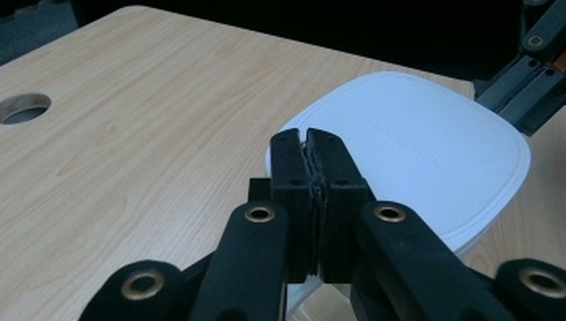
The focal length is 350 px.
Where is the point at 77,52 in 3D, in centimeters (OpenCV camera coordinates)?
(-23.7, -12.4, 40.1)

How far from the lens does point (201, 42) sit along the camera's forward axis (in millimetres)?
429

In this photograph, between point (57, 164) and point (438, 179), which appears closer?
point (438, 179)

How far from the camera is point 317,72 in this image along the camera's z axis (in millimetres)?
390

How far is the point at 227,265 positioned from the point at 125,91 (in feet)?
1.098

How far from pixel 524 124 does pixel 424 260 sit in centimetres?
12.7

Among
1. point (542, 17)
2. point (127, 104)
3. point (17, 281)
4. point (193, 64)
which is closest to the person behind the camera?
point (542, 17)

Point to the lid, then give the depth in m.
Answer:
(420, 145), 0.121 m

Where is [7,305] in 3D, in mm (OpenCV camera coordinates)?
(-155, 82, 193)

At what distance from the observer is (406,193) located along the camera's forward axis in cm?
10.5

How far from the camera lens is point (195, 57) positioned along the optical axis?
1.321 feet

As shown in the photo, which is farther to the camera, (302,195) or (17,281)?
(17,281)

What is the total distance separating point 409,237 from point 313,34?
62.2 cm

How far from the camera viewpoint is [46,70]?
0.370 metres

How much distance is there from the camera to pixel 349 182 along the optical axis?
0.085 m

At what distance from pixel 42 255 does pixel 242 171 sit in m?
0.143

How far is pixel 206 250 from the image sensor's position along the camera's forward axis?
0.225 meters

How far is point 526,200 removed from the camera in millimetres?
268
